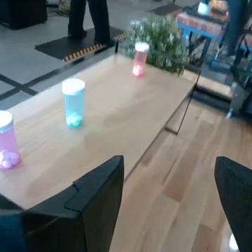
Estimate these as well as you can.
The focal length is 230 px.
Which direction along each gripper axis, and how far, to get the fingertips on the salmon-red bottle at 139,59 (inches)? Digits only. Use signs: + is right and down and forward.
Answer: (-1.6, -1.2, 14.3)
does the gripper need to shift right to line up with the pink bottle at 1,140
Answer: nope
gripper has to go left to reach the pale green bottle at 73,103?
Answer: yep
